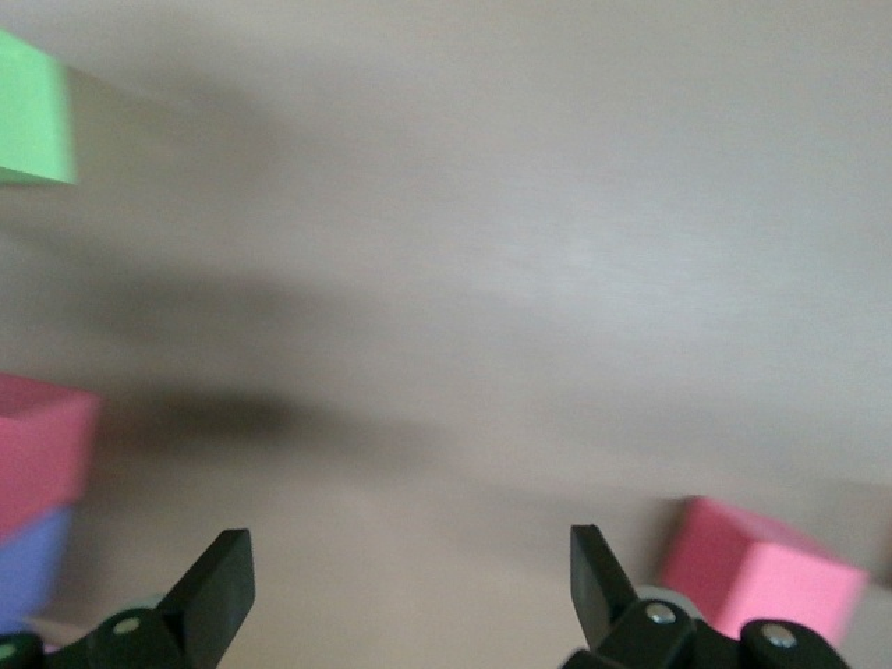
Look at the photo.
- If a scanner swept across the photo starting from its right edge, which would it reach first, the green block at (x=35, y=124) or the pink cube at (x=742, y=565)?
A: the green block
B: the pink cube
- B
- Suppose the pink cube at (x=742, y=565) gets carried past the green block at (x=35, y=124) to its far side. Would it go left or right across the image?
A: right
B: left
- B
- Hand placement for shoving the red block at (x=48, y=421) toward the gripper: right or left side of it, from the camera's view?
A: right
B: left
- B
- Going by the picture, should the red block at (x=48, y=421) be shifted right or left to make it less off-centre?
A: left
B: right
- B
